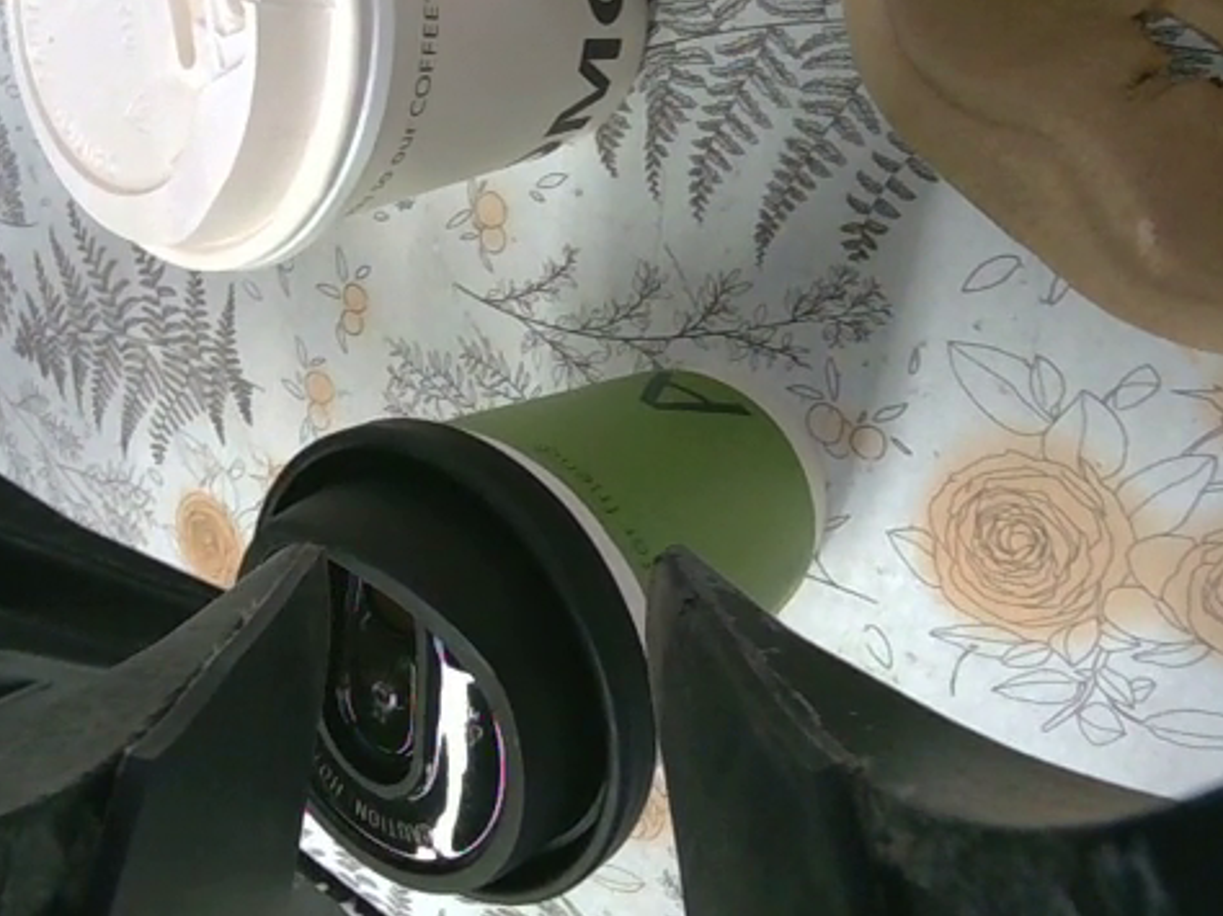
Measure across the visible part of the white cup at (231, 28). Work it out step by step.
True span ≈ 13.2 cm
Endpoints: (9, 28), (643, 28)
Span in the image = 643 - 9 = 634 px
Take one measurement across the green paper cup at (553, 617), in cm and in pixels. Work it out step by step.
True span ≈ 8.0 cm
Endpoints: (515, 405), (598, 862)
Span in the image = √((598 - 515)² + (862 - 405)²) = 464 px
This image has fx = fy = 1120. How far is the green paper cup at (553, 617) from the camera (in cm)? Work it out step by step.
Distance = focal length × true span / span in the image = 1120 × 8.0 / 464 = 19.3 cm
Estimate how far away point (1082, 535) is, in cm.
22.7
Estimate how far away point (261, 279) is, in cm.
36.8
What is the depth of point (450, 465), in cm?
18.1
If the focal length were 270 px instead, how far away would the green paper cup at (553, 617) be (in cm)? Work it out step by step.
Distance = focal length × true span / span in the image = 270 × 8.0 / 464 = 4.7 cm
